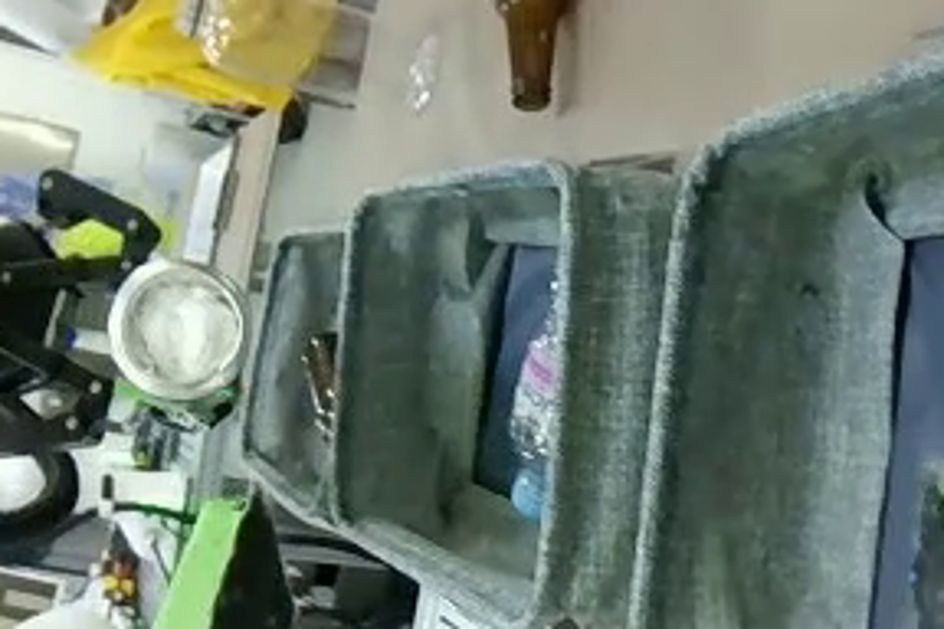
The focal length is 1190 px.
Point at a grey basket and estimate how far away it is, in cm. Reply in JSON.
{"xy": [427, 250], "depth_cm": 78.8}
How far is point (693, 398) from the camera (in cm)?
44.1
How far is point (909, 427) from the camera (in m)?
0.42
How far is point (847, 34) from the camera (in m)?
0.52
